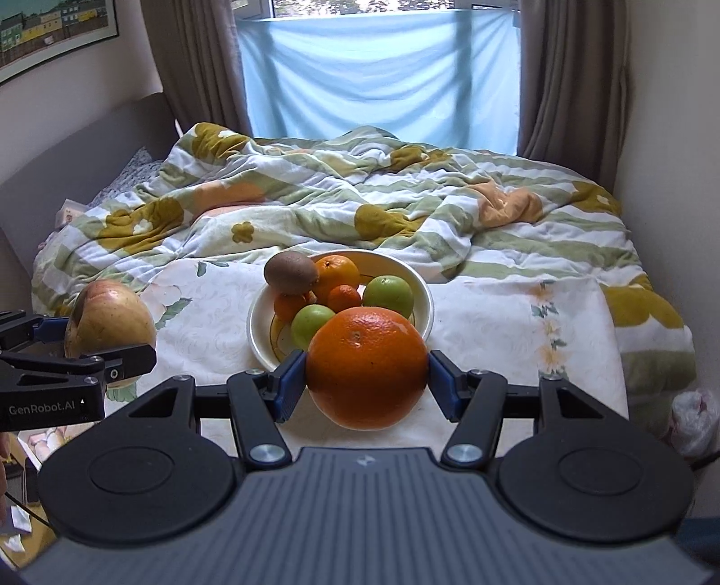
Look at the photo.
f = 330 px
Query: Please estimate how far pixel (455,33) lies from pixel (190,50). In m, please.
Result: 1.159 m.
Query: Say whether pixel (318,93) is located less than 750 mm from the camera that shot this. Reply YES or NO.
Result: NO.
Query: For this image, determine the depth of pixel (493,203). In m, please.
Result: 0.823 m.
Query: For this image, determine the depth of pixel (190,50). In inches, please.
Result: 43.6 in.
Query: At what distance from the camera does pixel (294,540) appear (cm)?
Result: 3.6 cm.
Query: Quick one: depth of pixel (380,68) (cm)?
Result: 125.8 cm.
